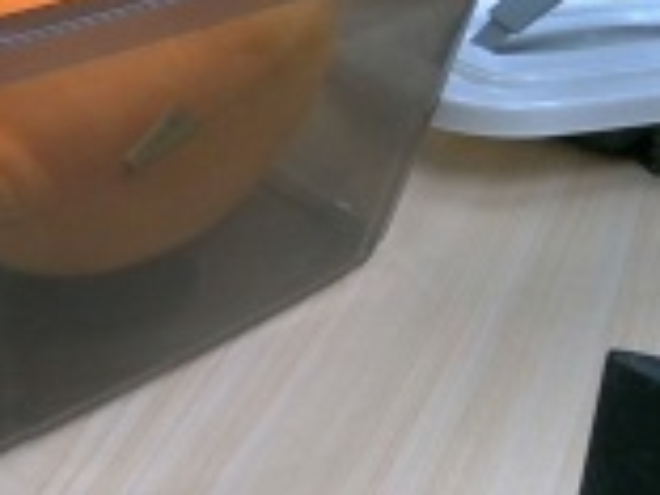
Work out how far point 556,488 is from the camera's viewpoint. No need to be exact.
27 centimeters.
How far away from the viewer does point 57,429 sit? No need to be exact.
25 centimeters.
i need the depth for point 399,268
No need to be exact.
35 centimeters.
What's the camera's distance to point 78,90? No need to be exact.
19 centimeters.
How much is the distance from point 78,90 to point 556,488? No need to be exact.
17 centimeters.
